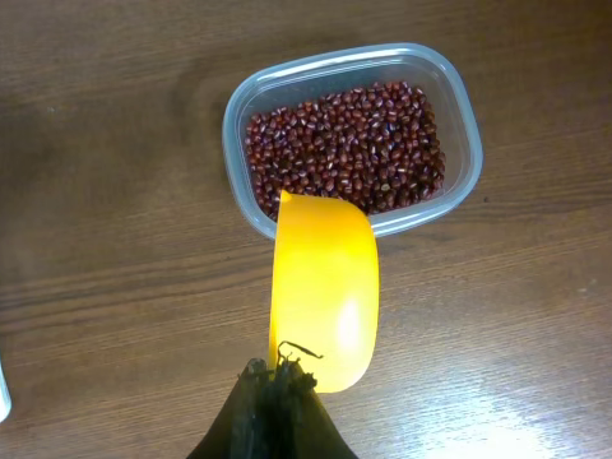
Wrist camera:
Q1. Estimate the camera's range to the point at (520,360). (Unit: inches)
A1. It's roughly 13.2 in from the lens.

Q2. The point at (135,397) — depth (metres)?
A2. Estimated at 0.299 m.

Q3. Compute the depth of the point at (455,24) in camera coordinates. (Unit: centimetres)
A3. About 36.8 cm from the camera.

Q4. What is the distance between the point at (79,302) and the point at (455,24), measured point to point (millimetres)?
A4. roughly 388 mm

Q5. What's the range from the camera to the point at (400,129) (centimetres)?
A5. Roughly 30.1 cm.

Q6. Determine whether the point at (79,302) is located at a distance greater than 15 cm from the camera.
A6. Yes.

